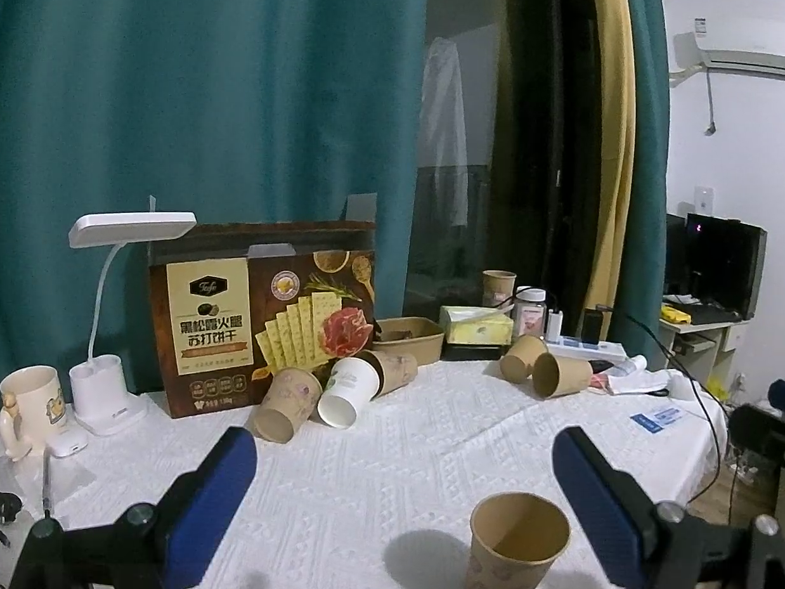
Query: To give the white paper cup at (352, 385) more sideways clearance from the brown paper cup at (518, 531), which way should the white paper cup at (352, 385) be slid in the image, left or right?
Result: Left.
Query: Measuring distance in pixels from the image's bottom edge, which of the white paper cup at (352, 385) or the brown paper cup at (518, 531) is closer?
Result: The brown paper cup.
Query: Pulled directly away from the camera, would the brown paper cup at (518, 531) lead the way ahead of the white paper cup at (352, 385)?
Result: No.
Query: Would moving the white paper cup at (352, 385) a bit to the right, as the camera sees it, bring it sideways closer to the brown paper cup at (518, 531)?
Result: Yes.
